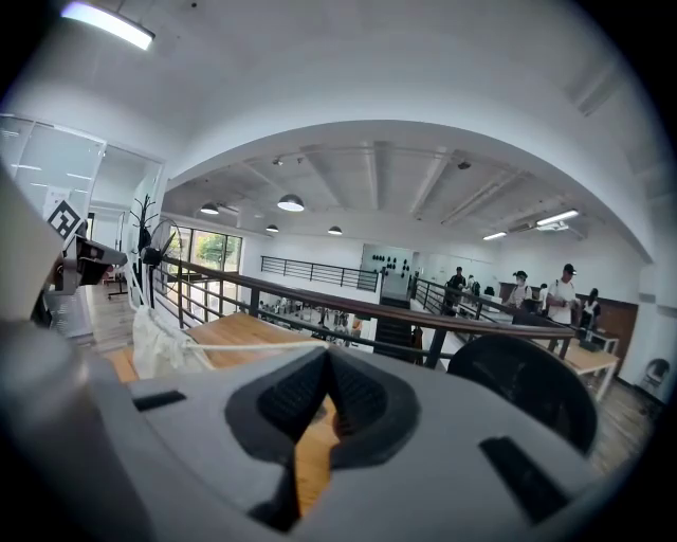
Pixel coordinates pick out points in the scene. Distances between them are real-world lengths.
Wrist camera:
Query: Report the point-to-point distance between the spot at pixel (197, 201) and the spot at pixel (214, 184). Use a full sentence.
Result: The spot at pixel (214, 184) lies at a distance from the spot at pixel (197, 201) of about 0.78 meters.
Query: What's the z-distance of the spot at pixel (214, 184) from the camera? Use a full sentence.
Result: In camera coordinates, the spot at pixel (214, 184) has a depth of 4.12 meters.
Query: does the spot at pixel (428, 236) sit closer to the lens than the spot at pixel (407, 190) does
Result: No.
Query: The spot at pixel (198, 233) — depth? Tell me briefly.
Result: The depth of the spot at pixel (198, 233) is 5.28 meters.
